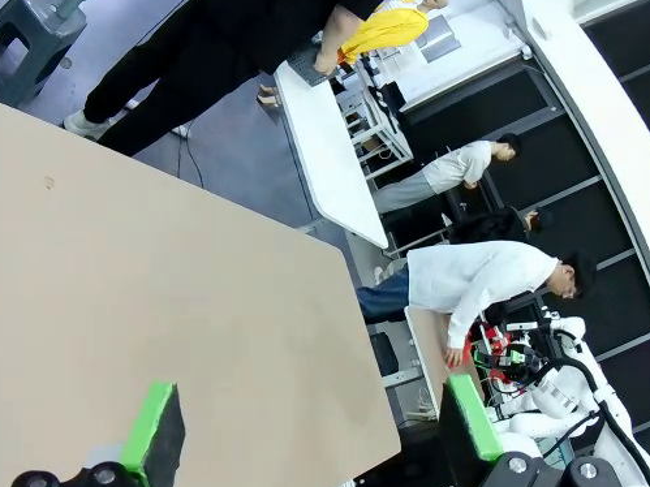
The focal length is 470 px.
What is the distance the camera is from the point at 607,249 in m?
3.442

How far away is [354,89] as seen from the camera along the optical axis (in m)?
3.577

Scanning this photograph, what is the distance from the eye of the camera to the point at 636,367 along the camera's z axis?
10.343 feet

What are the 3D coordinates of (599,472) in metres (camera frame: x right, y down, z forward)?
(0.066, 0.053, 0.089)

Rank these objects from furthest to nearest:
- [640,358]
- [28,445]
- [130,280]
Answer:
1. [640,358]
2. [130,280]
3. [28,445]

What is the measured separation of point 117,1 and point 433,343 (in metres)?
2.527

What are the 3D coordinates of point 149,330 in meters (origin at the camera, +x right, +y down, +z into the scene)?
(-0.237, 0.116, 0.600)

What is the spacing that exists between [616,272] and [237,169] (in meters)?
3.058

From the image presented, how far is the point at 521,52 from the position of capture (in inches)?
154.11

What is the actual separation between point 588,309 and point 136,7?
3967mm

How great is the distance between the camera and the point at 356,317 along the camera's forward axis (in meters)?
1.252

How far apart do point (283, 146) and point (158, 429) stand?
140.68 inches

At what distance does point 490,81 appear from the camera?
4.140 m

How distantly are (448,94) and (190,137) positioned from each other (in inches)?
110.54

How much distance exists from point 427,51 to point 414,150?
960 mm

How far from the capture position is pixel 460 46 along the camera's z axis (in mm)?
4113

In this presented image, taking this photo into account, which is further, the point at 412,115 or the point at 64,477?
the point at 412,115

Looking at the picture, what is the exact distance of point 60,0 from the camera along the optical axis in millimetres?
1297

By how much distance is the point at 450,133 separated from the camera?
427.6 centimetres

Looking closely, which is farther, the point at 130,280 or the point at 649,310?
the point at 649,310

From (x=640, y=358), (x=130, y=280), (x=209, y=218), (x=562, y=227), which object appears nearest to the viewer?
(x=130, y=280)

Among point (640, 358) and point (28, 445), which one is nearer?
point (28, 445)

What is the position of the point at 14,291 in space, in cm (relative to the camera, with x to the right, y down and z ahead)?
(-33.7, 4.9, 43.6)
